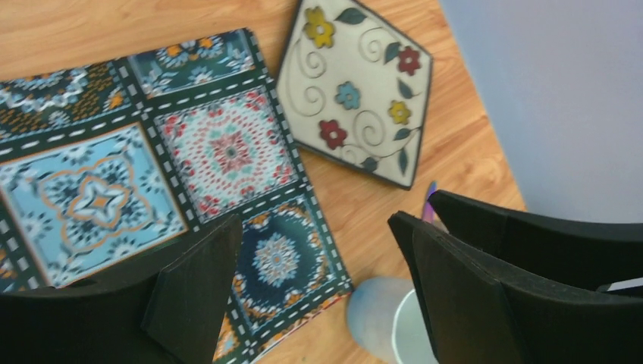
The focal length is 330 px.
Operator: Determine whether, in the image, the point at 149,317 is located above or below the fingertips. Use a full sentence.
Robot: The point at 149,317 appears below the fingertips in the image.
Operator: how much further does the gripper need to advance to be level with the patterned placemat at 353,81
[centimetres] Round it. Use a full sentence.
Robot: The gripper's remaining advance to be level with the patterned placemat at 353,81 is 28 centimetres.
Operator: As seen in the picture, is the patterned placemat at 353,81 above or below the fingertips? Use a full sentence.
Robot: In the picture, the patterned placemat at 353,81 is above the fingertips.
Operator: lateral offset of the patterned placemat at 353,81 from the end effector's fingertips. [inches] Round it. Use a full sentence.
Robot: In the left-right direction, the patterned placemat at 353,81 is displaced from the claw by 1 inch to the right.
